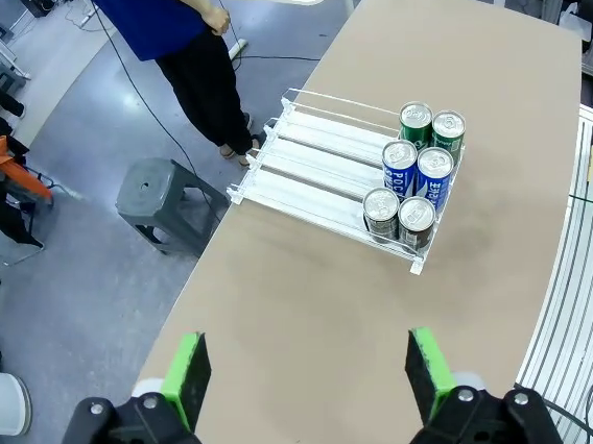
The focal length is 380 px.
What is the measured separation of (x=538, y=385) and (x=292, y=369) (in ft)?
1.544

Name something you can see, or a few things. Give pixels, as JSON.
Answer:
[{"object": "clear dispenser", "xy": [308, 159]}]

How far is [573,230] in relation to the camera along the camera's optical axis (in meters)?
0.654

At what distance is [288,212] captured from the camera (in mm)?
681

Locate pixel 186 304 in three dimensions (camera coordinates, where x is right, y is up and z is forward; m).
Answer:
(-0.205, -0.154, 0.670)

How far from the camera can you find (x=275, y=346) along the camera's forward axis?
0.602 meters

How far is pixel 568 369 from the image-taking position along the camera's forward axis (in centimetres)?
55.6

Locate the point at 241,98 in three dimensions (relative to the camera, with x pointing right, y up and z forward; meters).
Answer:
(-0.313, 0.699, 2.042)

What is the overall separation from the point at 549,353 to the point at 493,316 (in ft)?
0.690

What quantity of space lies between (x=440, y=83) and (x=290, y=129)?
1.080 ft

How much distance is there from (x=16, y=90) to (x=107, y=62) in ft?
5.253

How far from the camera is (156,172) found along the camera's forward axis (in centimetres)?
141.0

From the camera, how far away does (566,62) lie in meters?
0.658

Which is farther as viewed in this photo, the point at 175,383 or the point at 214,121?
the point at 214,121

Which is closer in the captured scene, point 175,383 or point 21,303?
point 175,383

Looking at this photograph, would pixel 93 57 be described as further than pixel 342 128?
Yes

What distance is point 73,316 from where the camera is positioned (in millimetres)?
1764

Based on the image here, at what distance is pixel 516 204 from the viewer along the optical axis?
583 millimetres
